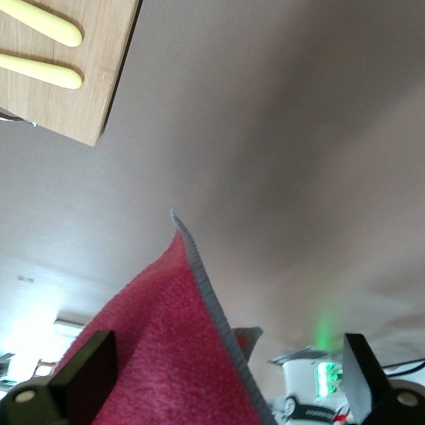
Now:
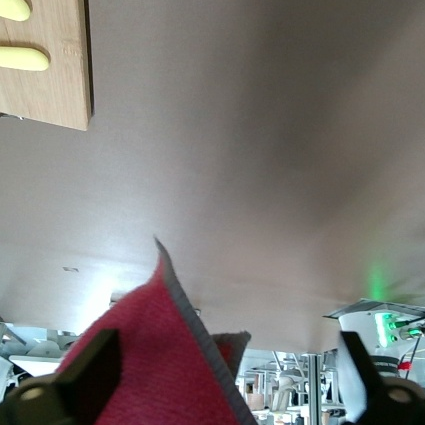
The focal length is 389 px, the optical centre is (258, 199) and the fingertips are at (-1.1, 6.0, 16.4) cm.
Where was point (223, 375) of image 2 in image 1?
[240, 361]
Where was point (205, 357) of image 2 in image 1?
[224, 343]
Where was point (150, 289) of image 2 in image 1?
[170, 266]
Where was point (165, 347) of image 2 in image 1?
[184, 329]
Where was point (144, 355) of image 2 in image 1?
[161, 335]
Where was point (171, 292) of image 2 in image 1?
[194, 273]
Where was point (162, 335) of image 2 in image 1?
[181, 315]
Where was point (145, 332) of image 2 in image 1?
[163, 310]
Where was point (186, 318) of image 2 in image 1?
[207, 303]
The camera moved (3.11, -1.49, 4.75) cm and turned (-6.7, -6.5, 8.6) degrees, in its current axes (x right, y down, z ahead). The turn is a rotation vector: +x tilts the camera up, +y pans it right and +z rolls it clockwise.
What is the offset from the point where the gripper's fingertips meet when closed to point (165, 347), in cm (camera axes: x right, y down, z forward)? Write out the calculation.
In image 1: (184, 329)
Lens distortion: small
With the camera's turn undone = (184, 329) rotated by (6.7, 6.5, -8.6) degrees = (246, 285)
Disparity in x = 246 - 165 = 81 px
Pixels from centre = 246 - 258 = -12 px
Depth = (focal length × move right - pixels from centre × move ahead) / disparity = (389 × 3.11 - (-12) × 4.75) / 81 = (1209.79 - (-57)) / 81 = 1266.79 / 81 = 15.6 cm
Right of the camera = (x - centre x) × depth / focal length = (165 - 258) × 15.6 / 389 = -3.7 cm
Down from the camera = (y - centre y) × depth / focal length = (347 - 199) × 15.6 / 389 = 5.9 cm
Offset = (right, down, depth) - fingertips = (-3.7, 5.9, 15.6) - (-1.1, 6.0, 16.4) = (-2.6, -0.1, -0.8) cm
Would closing now pinch that exact spot? maybe
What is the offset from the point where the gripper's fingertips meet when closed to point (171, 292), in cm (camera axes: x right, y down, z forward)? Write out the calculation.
In image 1: (194, 273)
Lens distortion: small
With the camera's turn undone = (194, 273) rotated by (6.7, 6.5, -8.6) degrees = (247, 231)
Disparity in x = 247 - 171 = 76 px
Pixels from centre = 247 - 258 = -11 px
Depth = (focal length × move right - pixels from centre × move ahead) / disparity = (389 × 3.11 - (-11) × 4.75) / 76 = (1209.79 - (-52.25)) / 76 = 1262.04 / 76 = 16.6 cm
Right of the camera = (x - centre x) × depth / focal length = (171 - 258) × 16.6 / 389 = -3.7 cm
Down from the camera = (y - centre y) × depth / focal length = (292 - 199) × 16.6 / 389 = 4.0 cm
Offset = (right, down, depth) - fingertips = (-3.7, 4.0, 16.6) - (-1.1, 6.0, 16.4) = (-2.6, -2.0, 0.2) cm
Would closing now pinch that exact spot? no
